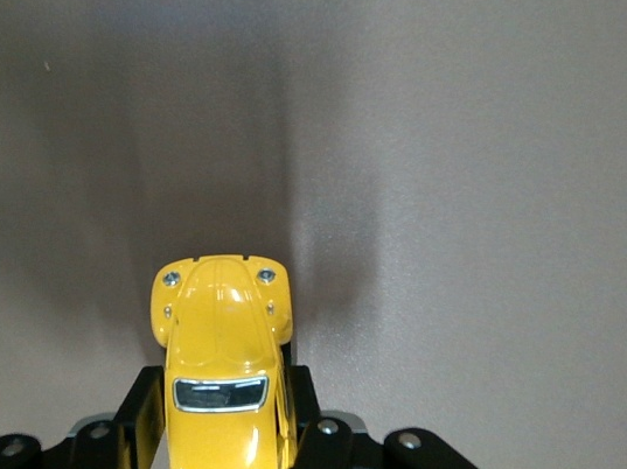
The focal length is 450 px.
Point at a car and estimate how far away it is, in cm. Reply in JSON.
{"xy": [220, 403], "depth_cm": 12.9}
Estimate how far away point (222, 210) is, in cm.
16.1
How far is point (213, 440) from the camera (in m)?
0.128
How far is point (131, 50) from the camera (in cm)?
15.2
